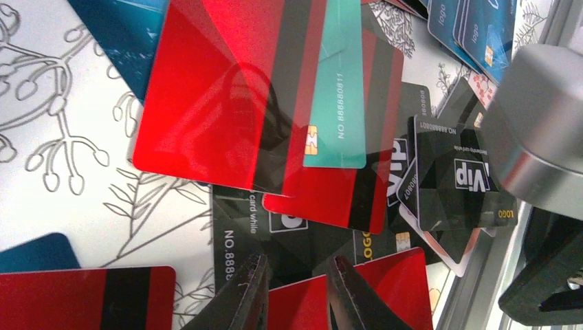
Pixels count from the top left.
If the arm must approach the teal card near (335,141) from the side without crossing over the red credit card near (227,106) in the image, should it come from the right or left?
right
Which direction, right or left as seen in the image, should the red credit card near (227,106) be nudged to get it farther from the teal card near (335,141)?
left
